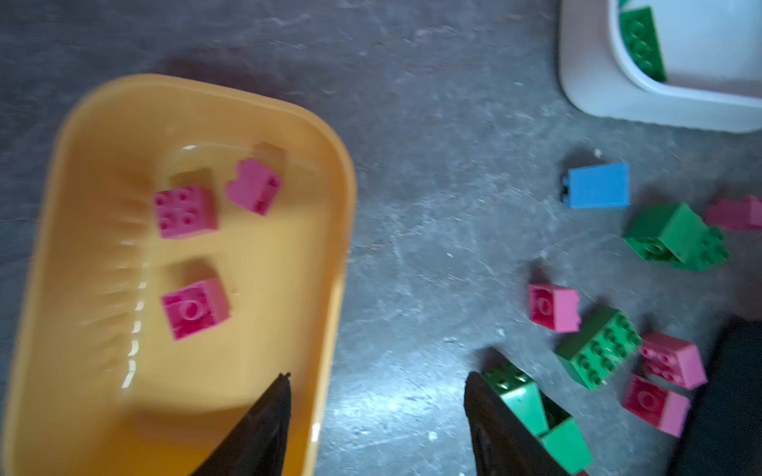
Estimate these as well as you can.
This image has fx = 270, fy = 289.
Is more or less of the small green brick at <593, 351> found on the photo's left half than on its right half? less
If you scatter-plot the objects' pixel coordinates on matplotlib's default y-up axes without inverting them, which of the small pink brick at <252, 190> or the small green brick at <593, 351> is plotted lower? the small pink brick
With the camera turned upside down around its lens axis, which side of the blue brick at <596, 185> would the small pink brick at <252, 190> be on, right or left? right
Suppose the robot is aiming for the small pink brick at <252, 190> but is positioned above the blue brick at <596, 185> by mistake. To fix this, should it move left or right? left
